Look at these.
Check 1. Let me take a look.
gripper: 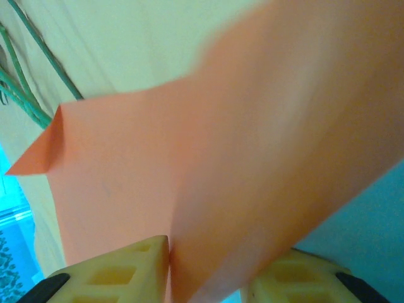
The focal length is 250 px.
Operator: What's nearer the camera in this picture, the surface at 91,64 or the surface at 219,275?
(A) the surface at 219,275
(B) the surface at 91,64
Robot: (A) the surface at 219,275
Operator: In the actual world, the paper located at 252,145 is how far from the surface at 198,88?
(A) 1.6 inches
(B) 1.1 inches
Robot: (B) 1.1 inches
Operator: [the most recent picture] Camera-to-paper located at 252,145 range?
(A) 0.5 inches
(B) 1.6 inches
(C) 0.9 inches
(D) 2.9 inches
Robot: (D) 2.9 inches
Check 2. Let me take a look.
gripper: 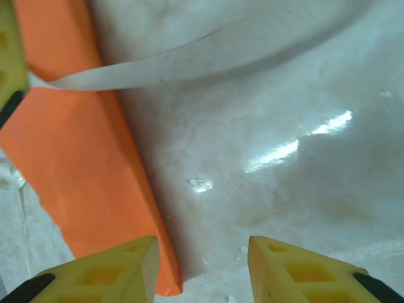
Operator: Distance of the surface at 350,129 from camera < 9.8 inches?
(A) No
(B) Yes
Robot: (B) Yes
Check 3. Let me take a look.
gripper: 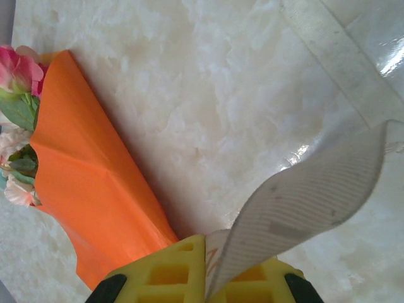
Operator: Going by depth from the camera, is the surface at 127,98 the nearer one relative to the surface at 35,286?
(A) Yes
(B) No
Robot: (A) Yes
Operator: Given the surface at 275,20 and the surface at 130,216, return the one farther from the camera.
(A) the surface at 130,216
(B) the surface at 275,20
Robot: (A) the surface at 130,216
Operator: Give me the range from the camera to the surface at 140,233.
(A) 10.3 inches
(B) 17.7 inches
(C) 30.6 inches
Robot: (A) 10.3 inches
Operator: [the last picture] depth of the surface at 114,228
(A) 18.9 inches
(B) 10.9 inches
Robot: (B) 10.9 inches
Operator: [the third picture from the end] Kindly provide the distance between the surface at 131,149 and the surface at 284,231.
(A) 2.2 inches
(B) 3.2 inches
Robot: (B) 3.2 inches
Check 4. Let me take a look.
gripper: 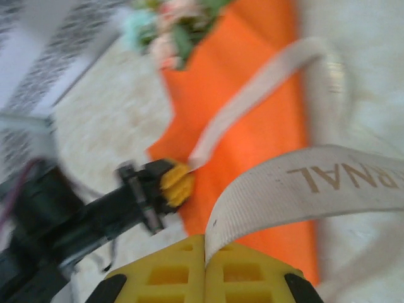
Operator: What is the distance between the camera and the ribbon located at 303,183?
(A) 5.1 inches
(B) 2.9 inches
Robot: (B) 2.9 inches
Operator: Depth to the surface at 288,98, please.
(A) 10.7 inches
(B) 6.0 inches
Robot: (A) 10.7 inches
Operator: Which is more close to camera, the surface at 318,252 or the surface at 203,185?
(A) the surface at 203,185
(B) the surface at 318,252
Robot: (B) the surface at 318,252
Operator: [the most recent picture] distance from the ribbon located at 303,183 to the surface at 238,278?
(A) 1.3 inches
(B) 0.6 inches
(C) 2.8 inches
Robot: (A) 1.3 inches
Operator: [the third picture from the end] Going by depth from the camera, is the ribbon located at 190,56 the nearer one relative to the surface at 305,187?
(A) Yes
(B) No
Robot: (B) No
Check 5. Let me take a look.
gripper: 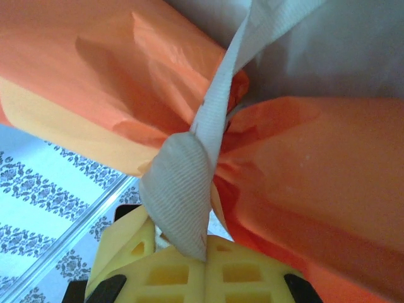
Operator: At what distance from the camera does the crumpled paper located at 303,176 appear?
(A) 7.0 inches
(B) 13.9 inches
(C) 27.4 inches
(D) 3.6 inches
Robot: (D) 3.6 inches
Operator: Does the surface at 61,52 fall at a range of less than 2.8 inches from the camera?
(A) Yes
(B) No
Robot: (B) No
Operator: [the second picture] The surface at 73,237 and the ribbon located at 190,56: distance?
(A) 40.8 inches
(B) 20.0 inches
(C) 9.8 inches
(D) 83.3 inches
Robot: (C) 9.8 inches
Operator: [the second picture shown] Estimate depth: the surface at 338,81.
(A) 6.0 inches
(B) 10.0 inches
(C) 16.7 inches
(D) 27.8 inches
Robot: (A) 6.0 inches
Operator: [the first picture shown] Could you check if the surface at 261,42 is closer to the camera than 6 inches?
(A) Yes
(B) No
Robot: (A) Yes
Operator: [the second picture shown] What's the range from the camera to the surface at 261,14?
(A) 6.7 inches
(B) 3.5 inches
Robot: (A) 6.7 inches
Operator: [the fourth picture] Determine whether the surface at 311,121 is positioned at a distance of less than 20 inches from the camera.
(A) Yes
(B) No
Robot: (A) Yes
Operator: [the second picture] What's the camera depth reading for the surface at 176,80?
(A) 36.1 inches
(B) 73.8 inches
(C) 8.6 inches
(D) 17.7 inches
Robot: (C) 8.6 inches
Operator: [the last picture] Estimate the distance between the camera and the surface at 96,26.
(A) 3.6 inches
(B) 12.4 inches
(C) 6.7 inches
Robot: (A) 3.6 inches
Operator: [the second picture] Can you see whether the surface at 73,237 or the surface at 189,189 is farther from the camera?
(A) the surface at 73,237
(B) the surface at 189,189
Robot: (A) the surface at 73,237
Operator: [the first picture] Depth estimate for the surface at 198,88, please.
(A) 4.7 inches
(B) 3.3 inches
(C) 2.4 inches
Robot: (B) 3.3 inches
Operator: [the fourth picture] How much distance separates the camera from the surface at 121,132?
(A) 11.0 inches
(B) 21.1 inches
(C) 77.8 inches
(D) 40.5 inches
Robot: (B) 21.1 inches
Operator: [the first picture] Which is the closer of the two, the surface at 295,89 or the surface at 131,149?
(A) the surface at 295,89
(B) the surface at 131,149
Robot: (A) the surface at 295,89
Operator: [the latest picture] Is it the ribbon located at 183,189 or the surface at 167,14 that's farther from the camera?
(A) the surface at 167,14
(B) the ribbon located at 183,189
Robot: (A) the surface at 167,14
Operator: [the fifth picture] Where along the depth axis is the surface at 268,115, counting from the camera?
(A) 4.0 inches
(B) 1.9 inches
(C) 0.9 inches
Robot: (A) 4.0 inches
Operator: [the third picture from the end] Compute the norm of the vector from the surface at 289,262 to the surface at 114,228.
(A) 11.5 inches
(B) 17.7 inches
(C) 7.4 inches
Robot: (C) 7.4 inches
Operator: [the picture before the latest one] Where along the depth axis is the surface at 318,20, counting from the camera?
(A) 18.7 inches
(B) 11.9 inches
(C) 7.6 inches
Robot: (B) 11.9 inches
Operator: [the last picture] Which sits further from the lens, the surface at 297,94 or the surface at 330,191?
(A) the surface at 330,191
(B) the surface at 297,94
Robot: (B) the surface at 297,94
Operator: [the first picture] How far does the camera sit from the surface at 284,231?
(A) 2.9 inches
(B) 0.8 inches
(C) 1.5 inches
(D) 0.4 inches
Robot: (A) 2.9 inches
